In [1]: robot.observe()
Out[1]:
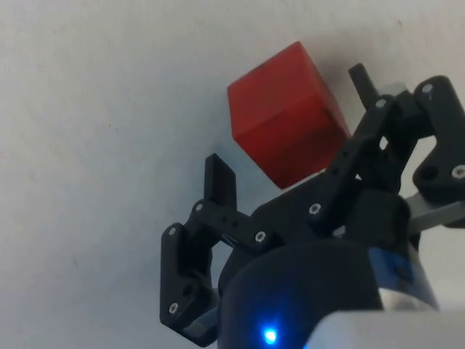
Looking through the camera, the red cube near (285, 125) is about 222 millimetres away.
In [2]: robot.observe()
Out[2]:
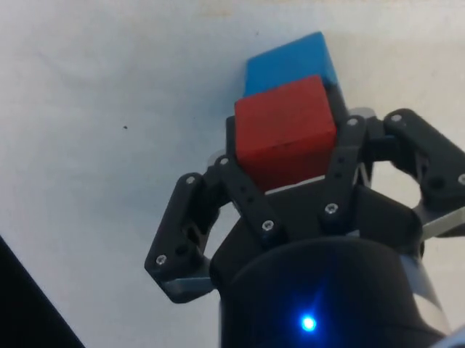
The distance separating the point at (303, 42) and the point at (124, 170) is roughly 182 millimetres.
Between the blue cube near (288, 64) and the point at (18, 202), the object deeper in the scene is the point at (18, 202).
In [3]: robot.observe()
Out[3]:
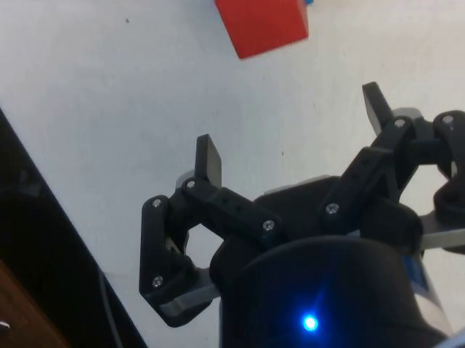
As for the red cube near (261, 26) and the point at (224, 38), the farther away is the point at (224, 38).
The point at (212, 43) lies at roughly 400 millimetres from the camera.
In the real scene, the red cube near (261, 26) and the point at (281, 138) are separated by 202 millimetres, point to point.
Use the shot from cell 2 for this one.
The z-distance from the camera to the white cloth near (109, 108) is 329 millimetres.
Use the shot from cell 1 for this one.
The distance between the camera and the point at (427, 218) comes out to 143 millimetres.
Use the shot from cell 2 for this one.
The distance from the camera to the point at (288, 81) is 247 millimetres.
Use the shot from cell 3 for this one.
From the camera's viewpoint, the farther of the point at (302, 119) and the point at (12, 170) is the point at (12, 170).
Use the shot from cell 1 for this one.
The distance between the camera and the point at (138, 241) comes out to 356 millimetres.
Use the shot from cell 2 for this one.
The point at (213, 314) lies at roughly 518 millimetres from the camera.
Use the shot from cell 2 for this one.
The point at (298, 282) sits 113 millimetres from the camera.
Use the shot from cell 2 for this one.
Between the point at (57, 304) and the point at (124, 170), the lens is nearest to the point at (124, 170).
